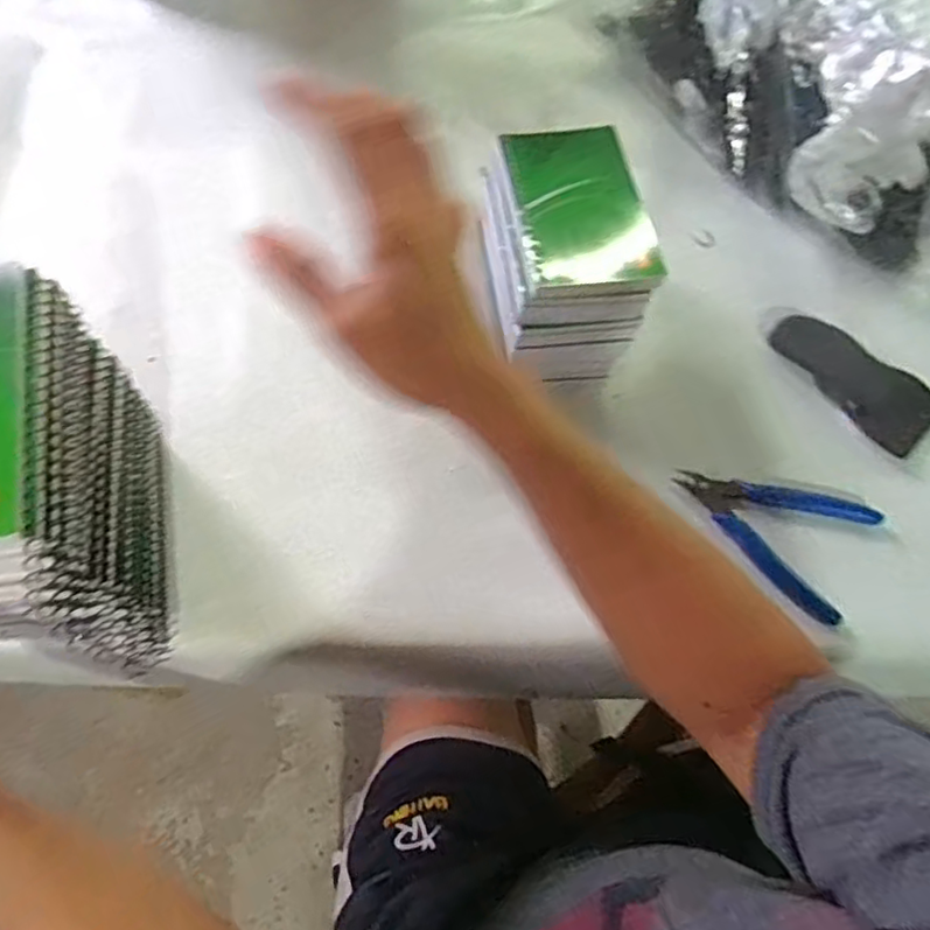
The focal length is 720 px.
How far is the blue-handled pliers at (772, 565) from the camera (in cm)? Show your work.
Edge pixels: (678, 470), (842, 624)
Actual span parallel to the image plane ≈ 14.5 cm
Span in the image = √((842 - 678)² + (624 - 470)²) = 225 px
Distance = focal length × actual span / span in the image = 720 × 14.5 / 225 = 46.4 cm
